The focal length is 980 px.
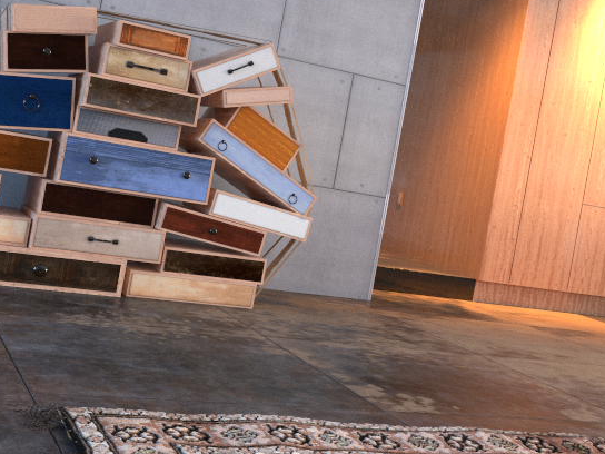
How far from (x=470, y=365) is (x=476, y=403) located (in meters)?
0.78

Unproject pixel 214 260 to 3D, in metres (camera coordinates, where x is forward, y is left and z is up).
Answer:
(4.83, 0.42, -0.16)

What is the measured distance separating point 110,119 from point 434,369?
1.87 metres

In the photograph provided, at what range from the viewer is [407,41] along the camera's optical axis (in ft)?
19.4

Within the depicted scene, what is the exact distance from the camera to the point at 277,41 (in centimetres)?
560

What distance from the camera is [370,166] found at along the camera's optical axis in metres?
5.94

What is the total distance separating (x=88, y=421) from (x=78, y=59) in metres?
2.43

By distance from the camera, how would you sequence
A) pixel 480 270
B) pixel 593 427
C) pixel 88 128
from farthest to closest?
pixel 480 270 > pixel 88 128 > pixel 593 427

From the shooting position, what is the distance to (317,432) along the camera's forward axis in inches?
107

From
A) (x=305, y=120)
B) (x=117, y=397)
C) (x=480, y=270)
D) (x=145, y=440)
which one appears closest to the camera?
(x=145, y=440)

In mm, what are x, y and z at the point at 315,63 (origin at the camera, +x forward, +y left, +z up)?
(5714, -74, 950)

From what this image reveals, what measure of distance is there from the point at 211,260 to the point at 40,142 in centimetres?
96

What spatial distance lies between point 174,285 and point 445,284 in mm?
2674

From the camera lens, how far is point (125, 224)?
4.70 meters

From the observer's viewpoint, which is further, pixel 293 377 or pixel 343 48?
pixel 343 48

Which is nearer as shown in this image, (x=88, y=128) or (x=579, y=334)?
(x=88, y=128)

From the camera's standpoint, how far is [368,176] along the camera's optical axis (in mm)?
5936

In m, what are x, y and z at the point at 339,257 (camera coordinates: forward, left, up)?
(5.93, -0.23, -0.18)

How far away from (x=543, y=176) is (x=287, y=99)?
287cm

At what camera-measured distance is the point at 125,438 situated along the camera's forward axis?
242 cm

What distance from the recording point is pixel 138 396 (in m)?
2.92

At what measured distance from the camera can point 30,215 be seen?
181 inches

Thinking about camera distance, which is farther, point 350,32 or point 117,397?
point 350,32
